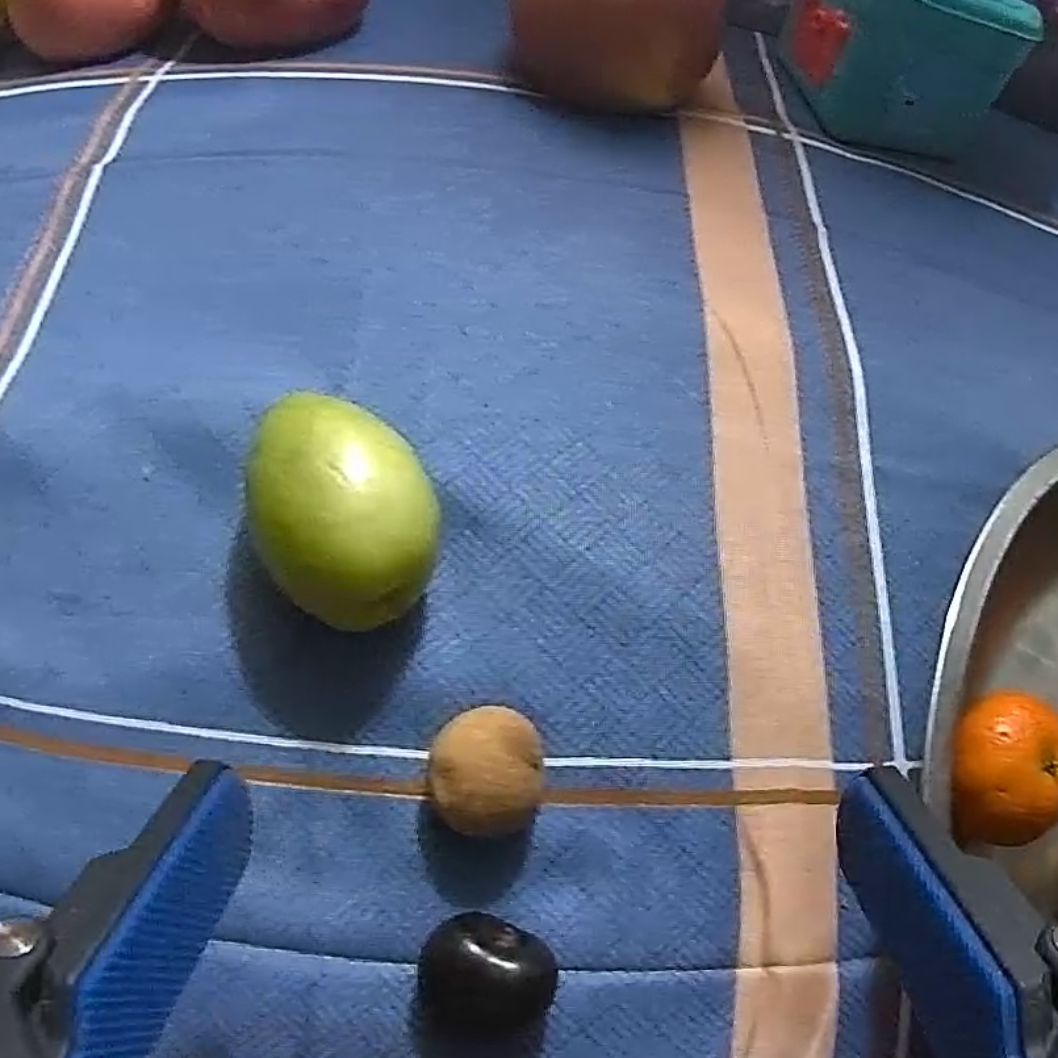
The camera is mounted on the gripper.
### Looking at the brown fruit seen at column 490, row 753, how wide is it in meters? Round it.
I'd put it at 0.02m.

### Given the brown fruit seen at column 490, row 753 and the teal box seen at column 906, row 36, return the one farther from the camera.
Probably the teal box.

